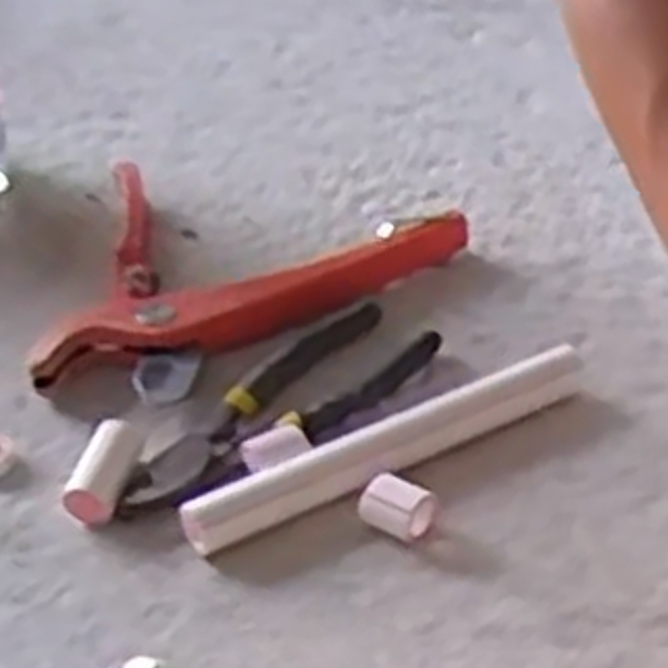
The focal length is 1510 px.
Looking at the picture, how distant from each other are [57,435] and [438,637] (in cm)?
20.4

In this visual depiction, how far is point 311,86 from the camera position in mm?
910

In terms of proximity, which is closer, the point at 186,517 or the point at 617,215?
the point at 186,517

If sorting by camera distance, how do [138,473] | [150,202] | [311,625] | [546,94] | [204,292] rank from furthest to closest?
[546,94] > [150,202] > [204,292] > [138,473] > [311,625]

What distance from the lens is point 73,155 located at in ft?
2.815

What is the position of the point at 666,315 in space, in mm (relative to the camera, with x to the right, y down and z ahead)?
(151, -8, 684)

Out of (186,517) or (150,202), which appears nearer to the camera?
(186,517)

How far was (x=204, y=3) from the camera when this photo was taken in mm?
1033

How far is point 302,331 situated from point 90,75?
34.5 cm

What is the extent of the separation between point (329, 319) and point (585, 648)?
0.722 ft

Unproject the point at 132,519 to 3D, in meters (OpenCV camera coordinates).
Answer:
(-0.078, 0.072, 0.588)

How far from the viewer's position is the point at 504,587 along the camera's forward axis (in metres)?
0.553

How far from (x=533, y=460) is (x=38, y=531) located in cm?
19.9

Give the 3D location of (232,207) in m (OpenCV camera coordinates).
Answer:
(-0.053, -0.066, 0.799)

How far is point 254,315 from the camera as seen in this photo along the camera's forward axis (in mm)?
691

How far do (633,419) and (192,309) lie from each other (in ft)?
0.670

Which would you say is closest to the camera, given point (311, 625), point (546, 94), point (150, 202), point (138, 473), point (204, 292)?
point (311, 625)

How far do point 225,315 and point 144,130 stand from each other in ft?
0.767

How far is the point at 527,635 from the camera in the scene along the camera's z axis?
53.2cm

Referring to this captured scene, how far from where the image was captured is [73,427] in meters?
0.659

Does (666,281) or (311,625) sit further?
(666,281)

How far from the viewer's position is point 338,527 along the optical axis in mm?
582

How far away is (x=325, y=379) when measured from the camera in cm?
64.7
